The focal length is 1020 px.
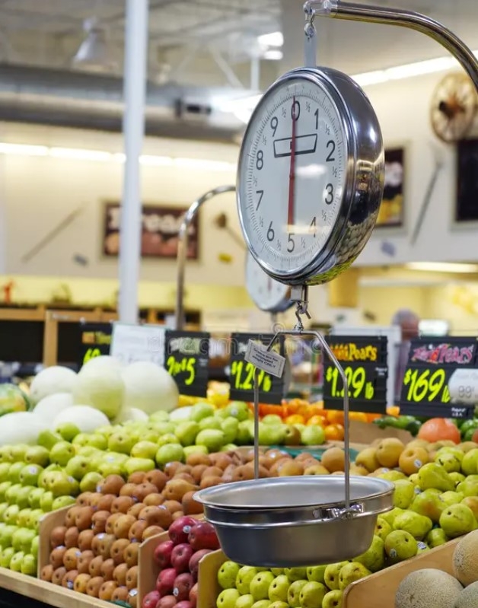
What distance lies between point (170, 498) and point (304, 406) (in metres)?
1.29

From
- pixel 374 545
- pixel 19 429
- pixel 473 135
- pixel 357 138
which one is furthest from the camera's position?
pixel 473 135

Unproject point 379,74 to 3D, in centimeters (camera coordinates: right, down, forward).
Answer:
(148, -243, 1077)

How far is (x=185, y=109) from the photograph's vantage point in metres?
11.4

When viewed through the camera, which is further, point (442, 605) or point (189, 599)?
point (189, 599)

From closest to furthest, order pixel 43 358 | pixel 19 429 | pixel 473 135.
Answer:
pixel 19 429, pixel 43 358, pixel 473 135

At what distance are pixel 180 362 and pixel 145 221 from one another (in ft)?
31.5

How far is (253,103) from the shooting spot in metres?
11.9

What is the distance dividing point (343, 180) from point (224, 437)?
1.74 m

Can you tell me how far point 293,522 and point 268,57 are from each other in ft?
33.5

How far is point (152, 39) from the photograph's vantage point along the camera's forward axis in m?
11.3

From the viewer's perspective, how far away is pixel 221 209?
46.5 feet

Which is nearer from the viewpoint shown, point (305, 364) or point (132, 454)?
point (132, 454)

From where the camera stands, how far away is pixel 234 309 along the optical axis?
45.2 feet

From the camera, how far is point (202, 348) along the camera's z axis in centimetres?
394

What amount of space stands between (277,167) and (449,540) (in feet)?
2.95

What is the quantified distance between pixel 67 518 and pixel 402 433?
3.97 ft

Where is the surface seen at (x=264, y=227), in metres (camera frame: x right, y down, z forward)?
(0.05, -0.14, 1.92)

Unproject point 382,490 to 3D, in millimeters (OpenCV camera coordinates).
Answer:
(237, 308, 1686)

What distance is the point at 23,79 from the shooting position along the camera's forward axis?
34.8ft

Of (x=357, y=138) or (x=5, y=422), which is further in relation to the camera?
(x=5, y=422)

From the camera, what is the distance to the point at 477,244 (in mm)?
10047

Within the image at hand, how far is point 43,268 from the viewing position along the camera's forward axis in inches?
515
